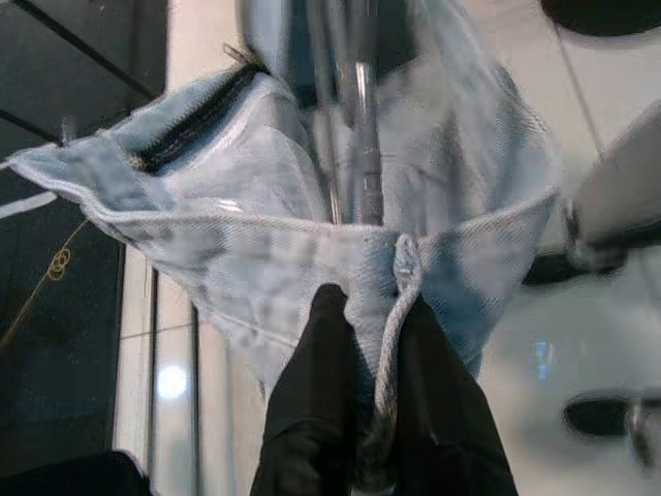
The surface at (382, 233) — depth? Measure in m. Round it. 0.08
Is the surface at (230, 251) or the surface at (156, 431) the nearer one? surface at (230, 251)
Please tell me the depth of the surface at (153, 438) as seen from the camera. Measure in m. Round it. 0.94
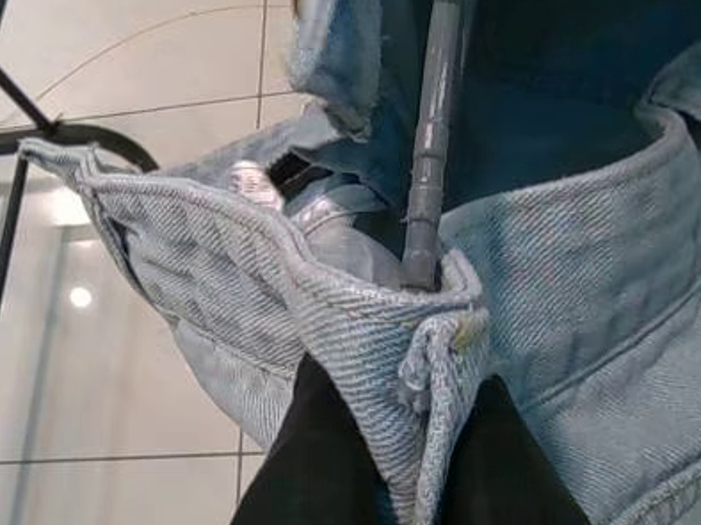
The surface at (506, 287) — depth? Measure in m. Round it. 0.11
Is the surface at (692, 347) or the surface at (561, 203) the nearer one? surface at (561, 203)
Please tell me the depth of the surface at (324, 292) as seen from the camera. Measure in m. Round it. 0.07
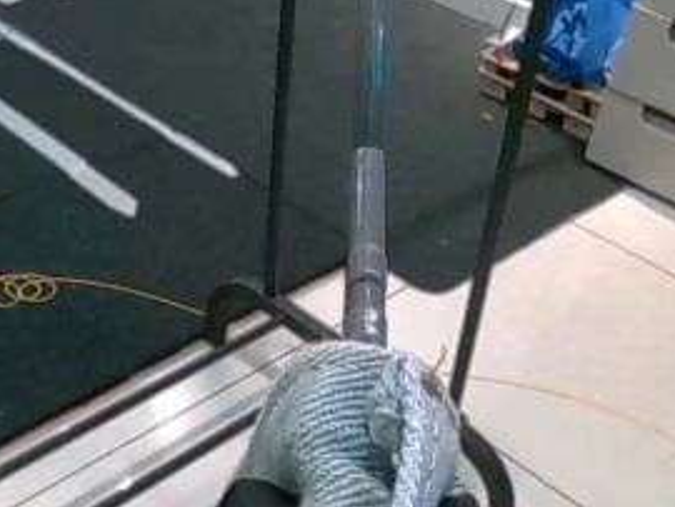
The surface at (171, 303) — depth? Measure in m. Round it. 1.33
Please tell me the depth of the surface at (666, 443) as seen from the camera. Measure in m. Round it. 1.28
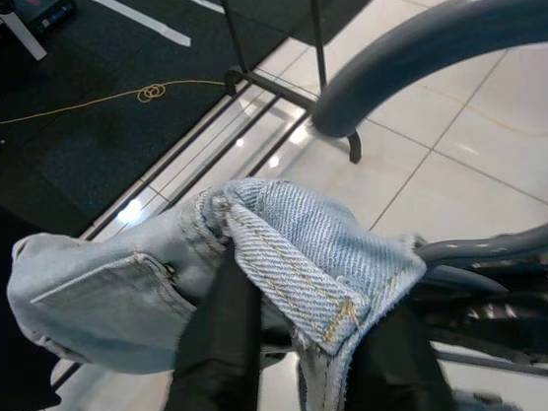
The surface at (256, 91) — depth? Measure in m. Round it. 1.21
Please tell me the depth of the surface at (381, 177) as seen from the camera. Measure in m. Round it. 1.03
